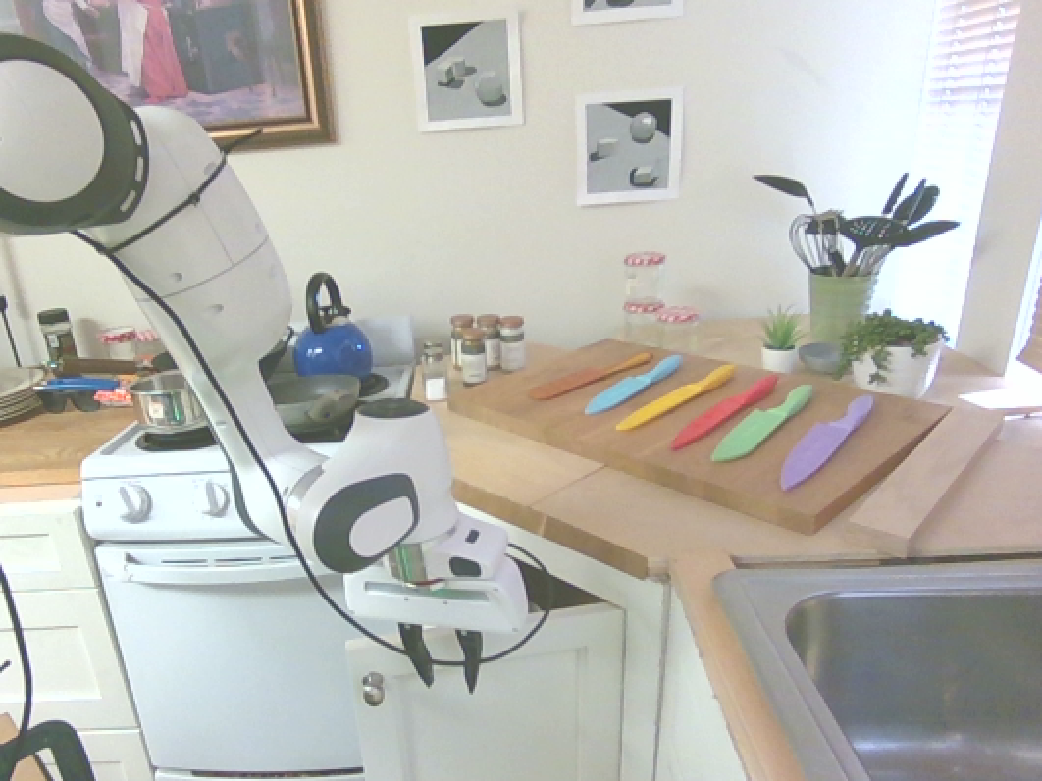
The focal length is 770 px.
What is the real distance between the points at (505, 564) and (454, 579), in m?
0.054
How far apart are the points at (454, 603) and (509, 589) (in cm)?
6.8
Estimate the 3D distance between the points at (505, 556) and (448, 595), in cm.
7.3
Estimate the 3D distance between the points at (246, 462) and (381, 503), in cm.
14.4
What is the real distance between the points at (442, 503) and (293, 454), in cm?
15.2
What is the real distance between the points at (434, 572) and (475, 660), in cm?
13.9
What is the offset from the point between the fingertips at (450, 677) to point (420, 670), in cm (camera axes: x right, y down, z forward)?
-3.4, -1.0, -0.4
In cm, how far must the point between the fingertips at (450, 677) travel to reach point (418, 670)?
3.7
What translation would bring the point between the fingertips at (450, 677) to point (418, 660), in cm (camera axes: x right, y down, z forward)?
-3.6, -2.3, -1.0
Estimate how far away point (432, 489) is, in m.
0.731
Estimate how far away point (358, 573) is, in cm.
82.9
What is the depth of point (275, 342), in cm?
58.6
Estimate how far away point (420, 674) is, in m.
0.876
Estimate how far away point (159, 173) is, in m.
0.490
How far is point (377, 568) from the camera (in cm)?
81.4
